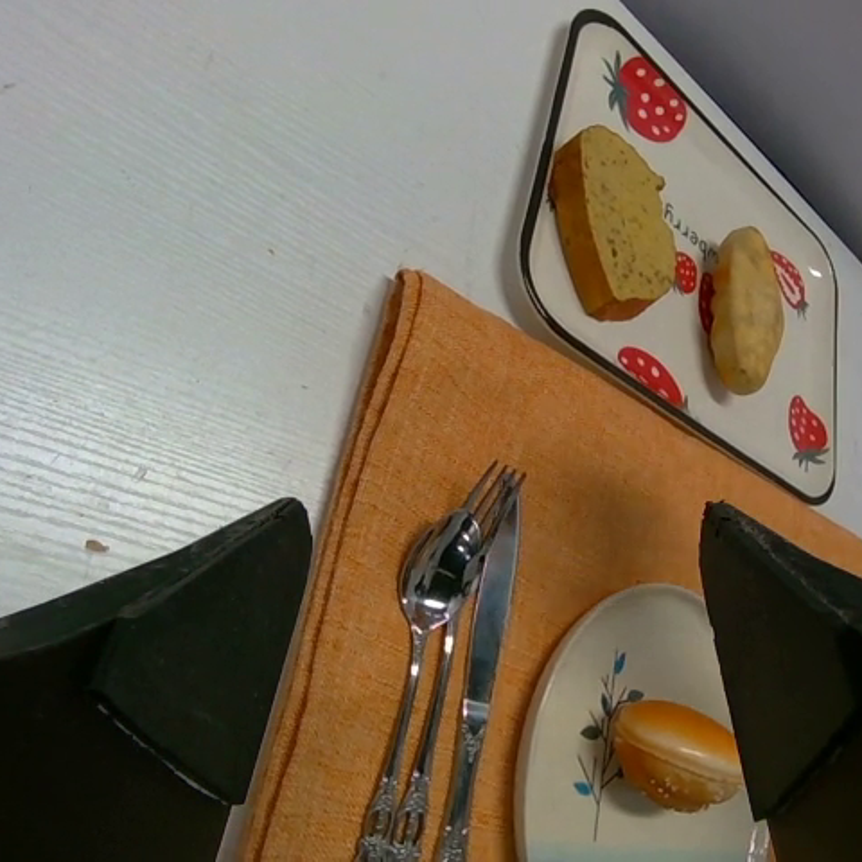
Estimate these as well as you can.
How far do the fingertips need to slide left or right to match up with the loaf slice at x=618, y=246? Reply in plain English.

I need to move sideways to line up with the loaf slice at x=618, y=246, and the move is 5.9 centimetres to the right.

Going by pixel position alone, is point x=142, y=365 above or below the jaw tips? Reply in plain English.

In the image, point x=142, y=365 is above the jaw tips.

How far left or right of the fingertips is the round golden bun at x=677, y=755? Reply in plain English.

With respect to the gripper tips, the lateral displacement of the round golden bun at x=677, y=755 is 7.7 centimetres to the right.

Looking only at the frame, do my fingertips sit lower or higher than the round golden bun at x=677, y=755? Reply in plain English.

The fingertips are higher in the frame.

